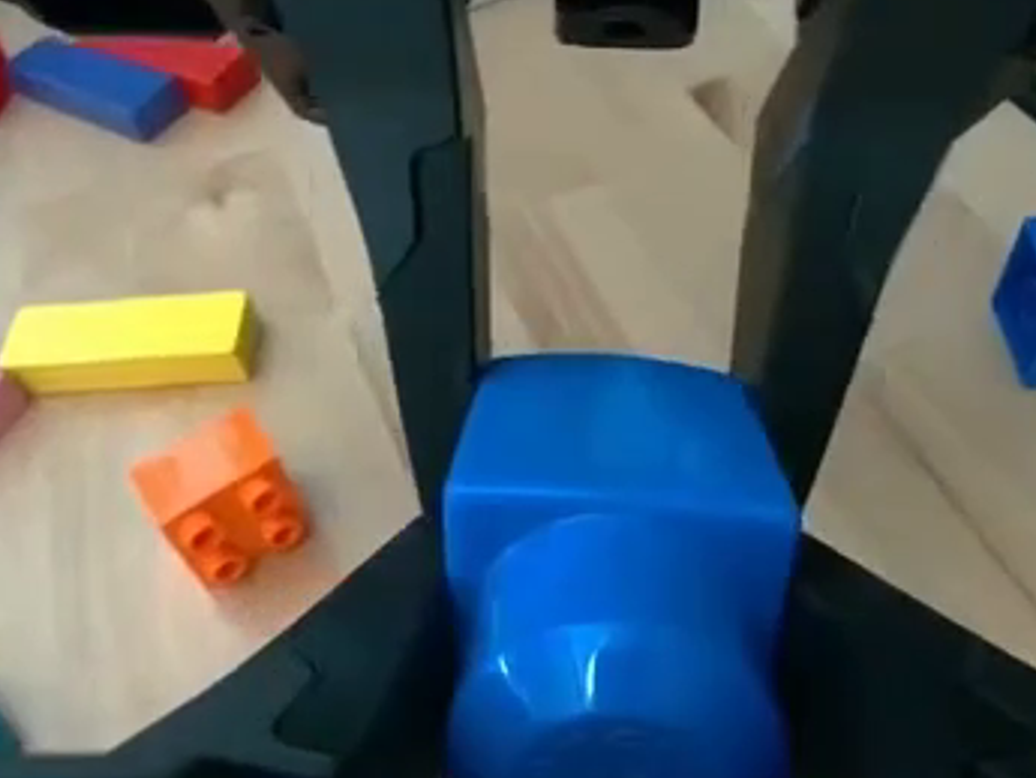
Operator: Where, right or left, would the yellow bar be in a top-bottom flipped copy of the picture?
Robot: left
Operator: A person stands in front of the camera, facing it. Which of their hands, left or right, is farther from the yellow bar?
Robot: left
